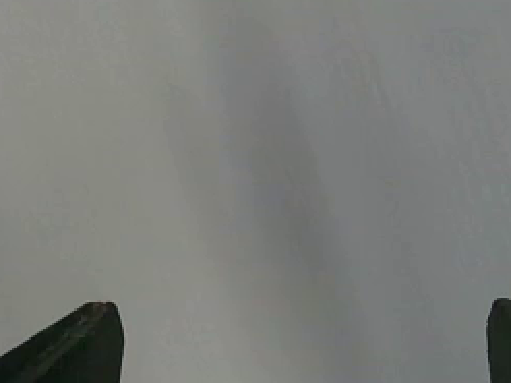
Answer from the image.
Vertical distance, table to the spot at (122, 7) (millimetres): 0
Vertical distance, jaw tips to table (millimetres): 124
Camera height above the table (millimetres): 261
